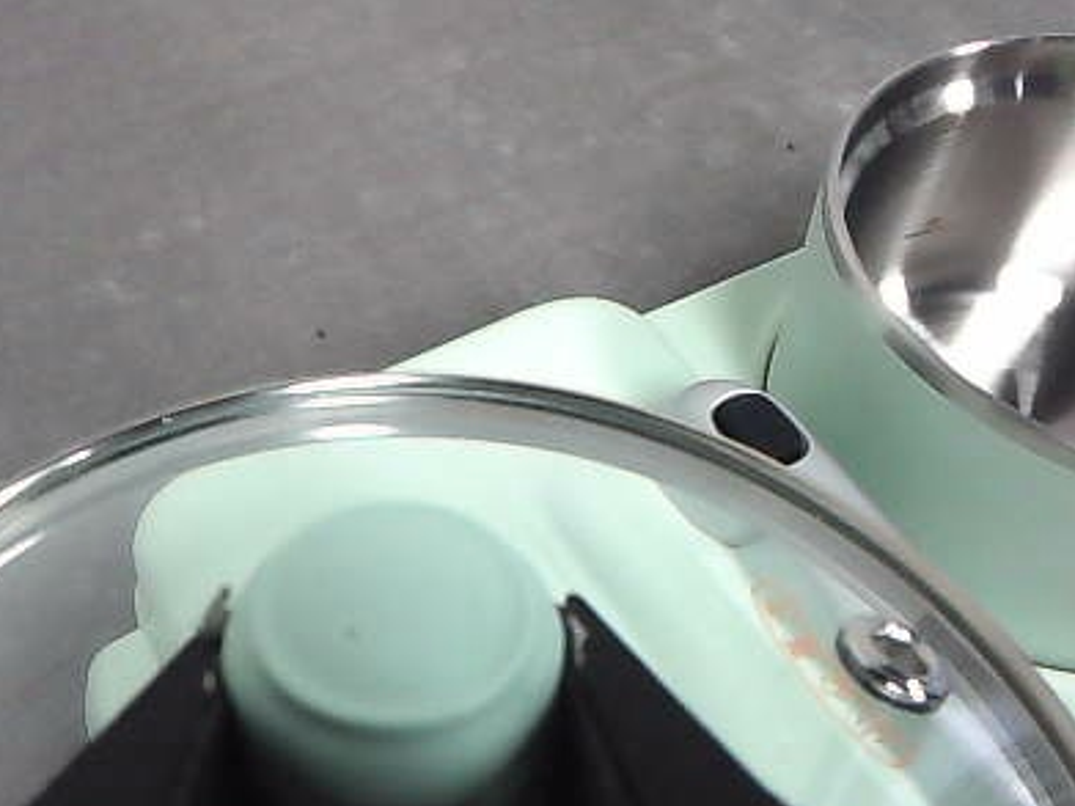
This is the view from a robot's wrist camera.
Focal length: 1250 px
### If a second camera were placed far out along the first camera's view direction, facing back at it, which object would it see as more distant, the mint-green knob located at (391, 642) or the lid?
the mint-green knob

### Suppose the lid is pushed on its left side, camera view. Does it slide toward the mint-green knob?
no

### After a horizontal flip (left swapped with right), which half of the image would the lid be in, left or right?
left

